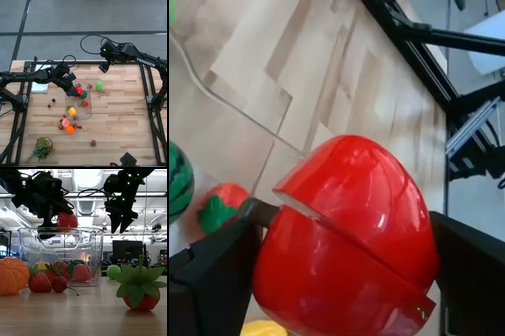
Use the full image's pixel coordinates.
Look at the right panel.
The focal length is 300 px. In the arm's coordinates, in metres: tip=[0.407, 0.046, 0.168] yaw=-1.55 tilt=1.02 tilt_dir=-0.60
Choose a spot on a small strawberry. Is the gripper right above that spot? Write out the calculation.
Small strawberry: at (221, 203)
Spot straight below the gripper: (343, 223)
Offset right in the image ≈ 0.005 m (measured parallel to the ground, though from here the point appears left of the landing spot)
Offset up in the image ≈ 0.035 m
Image right, in the arm's axes = (cos(yaw), sin(yaw)) = (cos(-1.55), sin(-1.55)) = (0.021, -1.000)
Image up, in the arm's axes = (-sin(yaw), cos(yaw)) = (1.000, 0.021)
Move = offset right * image right + offset up * image up = 0.005 * (0.021, -1.000) + 0.035 * (1.000, 0.021) = (0.035, -0.004) m
Goal = tip + move = (0.407, 0.046) + (0.035, -0.004) = (0.442, 0.042) m
Length of the move = sqrt(0.035^2 + (-0.004)^2) = 0.035 m
Lined up (within 0.02 m)? 0.035 >= 0.02, so no
